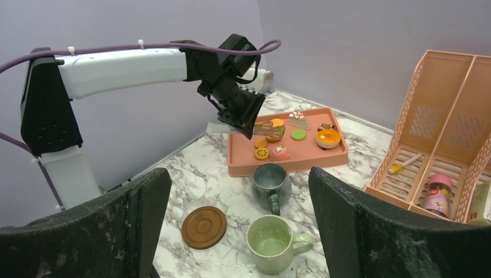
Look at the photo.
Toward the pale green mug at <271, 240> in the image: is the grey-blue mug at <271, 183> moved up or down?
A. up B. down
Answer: B
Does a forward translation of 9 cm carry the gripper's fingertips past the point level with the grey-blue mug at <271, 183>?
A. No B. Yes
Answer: A
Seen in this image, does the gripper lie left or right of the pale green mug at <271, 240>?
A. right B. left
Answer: B
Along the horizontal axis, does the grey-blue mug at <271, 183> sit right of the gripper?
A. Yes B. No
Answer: A
